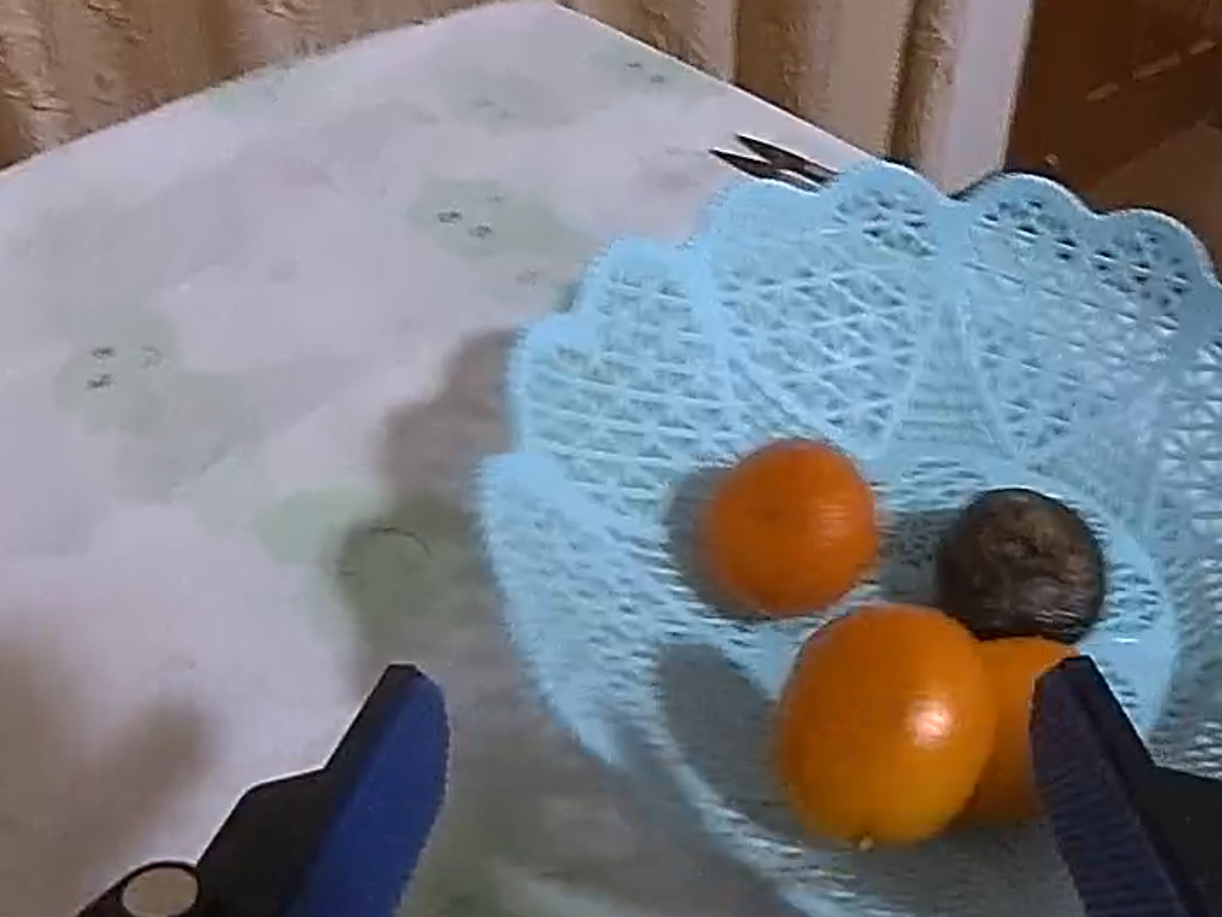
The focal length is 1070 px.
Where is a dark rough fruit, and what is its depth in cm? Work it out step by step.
Pixel: (1022, 569)
Edges: (937, 559), (1103, 569)
Size in pixels = sqrt((1103 - 937)^2 + (569 - 559)^2) = 166 px
True size ≈ 3.8 cm
Depth = focal length * true size / size in pixels = 1070 * 3.8 / 166 = 24.5 cm
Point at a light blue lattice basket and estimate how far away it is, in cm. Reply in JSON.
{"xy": [1003, 334], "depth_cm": 29.3}
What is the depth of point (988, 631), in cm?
22.2
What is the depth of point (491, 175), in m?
0.386
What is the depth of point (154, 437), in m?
0.277
